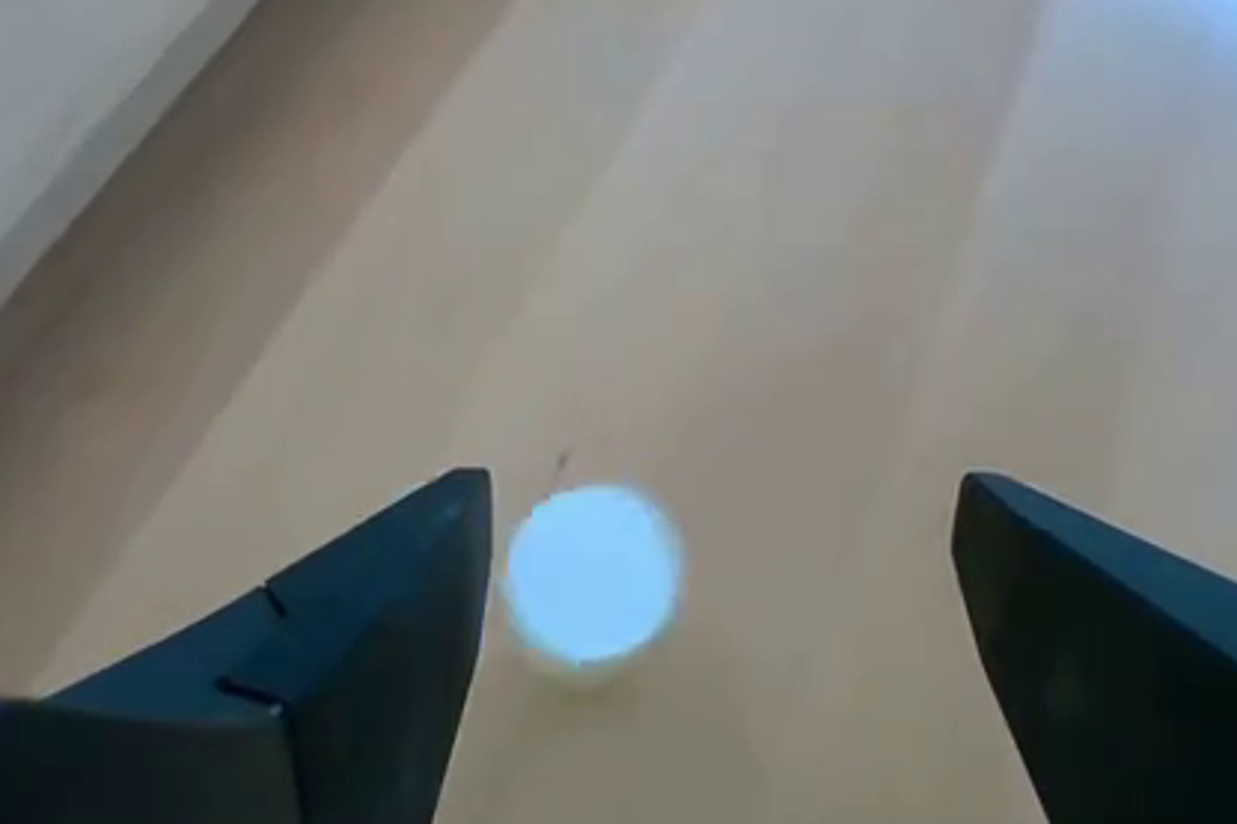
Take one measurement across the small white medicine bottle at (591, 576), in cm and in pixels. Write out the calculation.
True size ≈ 2.7 cm
Endpoints: (541, 500), (640, 649)
Size in the image = √((640 - 541)² + (649 - 500)²) = 179 px
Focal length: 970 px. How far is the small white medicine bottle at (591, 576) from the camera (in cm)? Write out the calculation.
Distance = focal length × true size / size in the image = 970 × 2.7 / 179 = 14.6 cm
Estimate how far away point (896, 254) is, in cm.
24.9
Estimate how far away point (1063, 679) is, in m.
0.08
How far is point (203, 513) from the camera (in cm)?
20.6
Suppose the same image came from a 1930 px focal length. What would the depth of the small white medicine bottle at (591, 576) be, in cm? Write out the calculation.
Distance = focal length × true size / size in the image = 1930 × 2.7 / 179 = 29.1 cm
